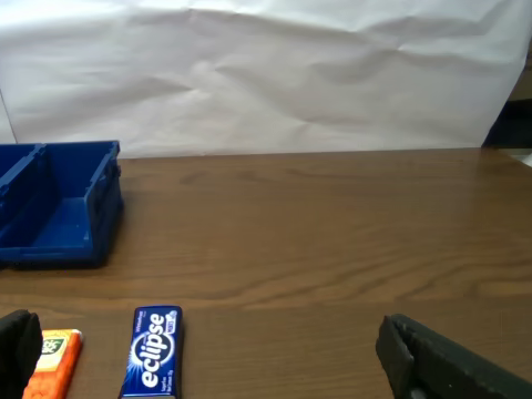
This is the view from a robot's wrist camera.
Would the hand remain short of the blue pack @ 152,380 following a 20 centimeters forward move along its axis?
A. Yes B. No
B.
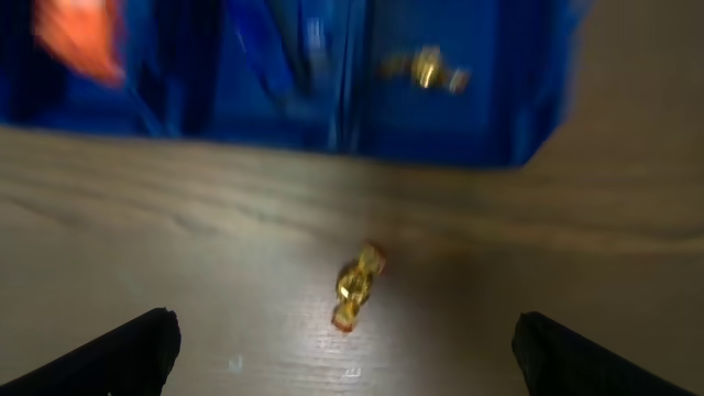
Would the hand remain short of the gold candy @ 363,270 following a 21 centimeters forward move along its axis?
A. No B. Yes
A.
